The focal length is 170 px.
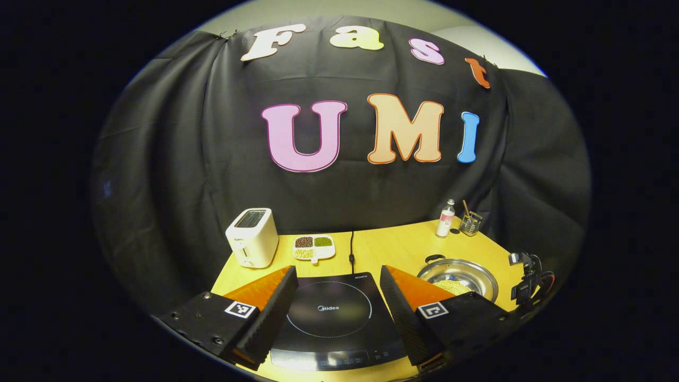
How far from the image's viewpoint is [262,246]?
46.0 centimetres

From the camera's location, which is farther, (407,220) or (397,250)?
(407,220)

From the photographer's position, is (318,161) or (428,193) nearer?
(318,161)

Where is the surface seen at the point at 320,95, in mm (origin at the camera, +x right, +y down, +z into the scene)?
(-68, -394, 493)

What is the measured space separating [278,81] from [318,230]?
695 mm

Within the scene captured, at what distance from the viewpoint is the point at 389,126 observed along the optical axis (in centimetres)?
54.1

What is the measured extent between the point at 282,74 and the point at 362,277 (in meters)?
0.811

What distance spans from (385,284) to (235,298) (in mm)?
119

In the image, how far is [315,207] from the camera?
0.650 metres

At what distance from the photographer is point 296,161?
22.60 inches

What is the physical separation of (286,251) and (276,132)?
1.593 feet

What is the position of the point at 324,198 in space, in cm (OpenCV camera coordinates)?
(-6.1, 1.3, 63.9)

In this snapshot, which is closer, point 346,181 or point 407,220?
point 346,181

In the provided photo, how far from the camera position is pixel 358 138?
0.561 m

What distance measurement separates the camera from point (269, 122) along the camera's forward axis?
1.674 ft

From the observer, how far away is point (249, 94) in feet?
1.515

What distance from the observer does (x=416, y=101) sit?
51.3 centimetres

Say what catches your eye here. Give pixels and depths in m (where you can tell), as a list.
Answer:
- white toaster (252, 237): 0.427 m
- wire holder (470, 223)
- pot (459, 278): 0.359 m
- cooktop (334, 313): 0.289 m
- small bottle (445, 218): 0.581 m
